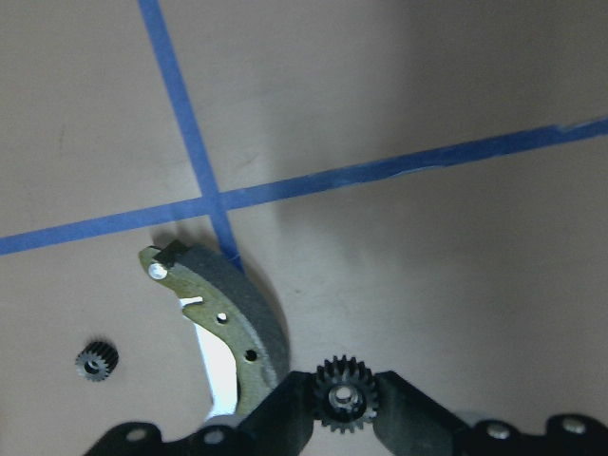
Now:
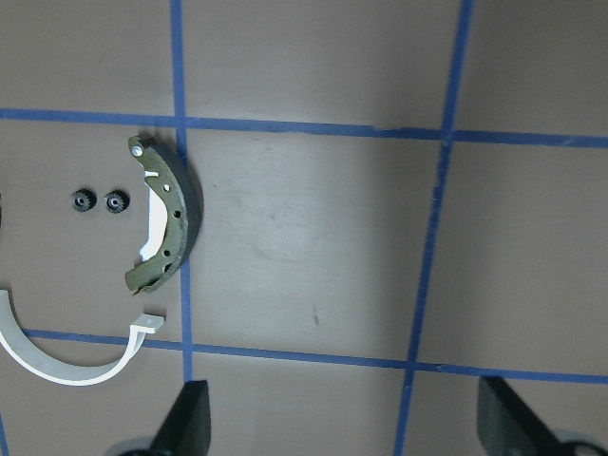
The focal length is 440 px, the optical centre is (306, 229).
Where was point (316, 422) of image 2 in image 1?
out of view
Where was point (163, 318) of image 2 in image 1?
out of view
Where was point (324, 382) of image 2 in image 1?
out of view
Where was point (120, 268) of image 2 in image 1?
hidden
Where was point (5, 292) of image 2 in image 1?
out of view
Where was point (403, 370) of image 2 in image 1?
out of view
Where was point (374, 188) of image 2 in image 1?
out of view
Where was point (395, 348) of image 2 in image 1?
out of view
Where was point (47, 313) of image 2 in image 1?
out of view
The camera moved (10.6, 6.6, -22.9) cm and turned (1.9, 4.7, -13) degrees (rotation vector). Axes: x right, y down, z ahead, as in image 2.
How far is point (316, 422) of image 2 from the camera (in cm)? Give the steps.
In image 1: out of view, so can't triangulate
Depth ≈ 52.2 cm
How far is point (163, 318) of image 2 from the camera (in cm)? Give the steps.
In image 1: out of view, so can't triangulate
Depth ≈ 49.8 cm
